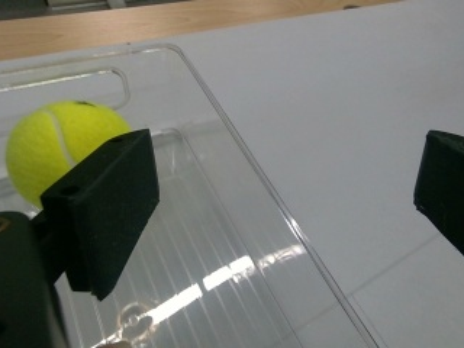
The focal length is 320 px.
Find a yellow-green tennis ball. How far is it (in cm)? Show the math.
Location: (57, 148)
Edges: (12, 181), (98, 105)
Apparent size = √((98 − 12)² + (181 − 105)²) = 115 px
Physical size ≈ 5.7 cm
Distance from the camera = focal length × physical size ÷ apparent size = 320 × 5.7 ÷ 115 = 15.9 cm
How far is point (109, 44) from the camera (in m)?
0.34
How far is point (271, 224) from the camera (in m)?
0.22
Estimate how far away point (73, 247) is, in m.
0.07
